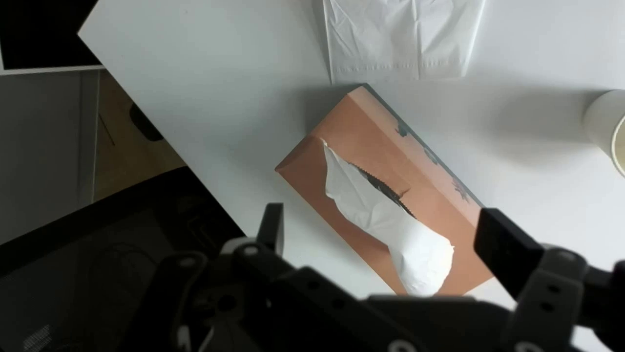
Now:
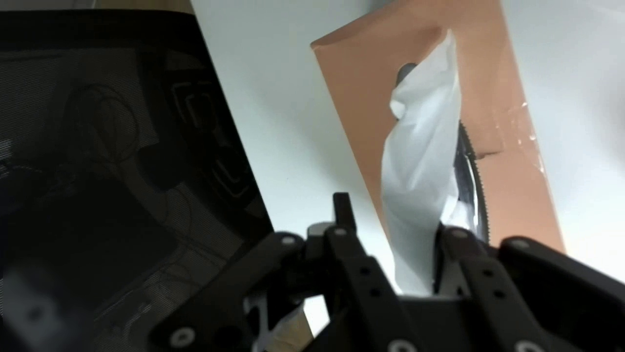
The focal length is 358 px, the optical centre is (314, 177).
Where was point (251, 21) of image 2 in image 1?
[231, 160]
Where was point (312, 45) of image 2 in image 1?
[276, 169]
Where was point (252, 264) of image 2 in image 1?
on the gripper
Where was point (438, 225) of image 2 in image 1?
on the gripper
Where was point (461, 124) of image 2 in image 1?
[380, 183]
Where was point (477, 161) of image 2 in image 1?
[400, 200]
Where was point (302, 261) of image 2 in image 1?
on the gripper
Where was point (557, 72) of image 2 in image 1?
[437, 121]
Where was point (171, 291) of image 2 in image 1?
out of view
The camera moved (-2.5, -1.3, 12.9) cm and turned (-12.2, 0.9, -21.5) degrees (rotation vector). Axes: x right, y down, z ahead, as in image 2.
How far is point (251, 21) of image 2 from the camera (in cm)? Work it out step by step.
Match in image 1: (231, 160)
Lens distortion: small
With the camera's turn undone = (231, 160) rotated by (12.2, -0.9, 21.5) degrees = (249, 51)
Parallax in y = 51 − 21 = 30 px
Pixels from centre = 51 − 177 = -126 px
Depth = (focal length × move down − pixels from centre × move ahead) / parallax = (358 × (-1.3) − (-126) × 12.9) / 30 = (-465.4 − (-1625.4)) / 30 = 1160 / 30 = 38.7 cm
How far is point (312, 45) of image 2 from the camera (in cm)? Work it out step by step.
Match in image 1: (276, 169)
Lens distortion: small
With the camera's turn undone = (276, 169) rotated by (12.2, -0.9, 21.5) degrees = (289, 78)
Parallax in y = 78 − 45 = 33 px
Pixels from centre = 78 − 177 = -99 px
Depth = (focal length × move down − pixels from centre × move ahead) / parallax = (358 × (-1.3) − (-99) × 12.9) / 33 = (-465.4 − (-1277.1)) / 33 = 811.7 / 33 = 24.6 cm
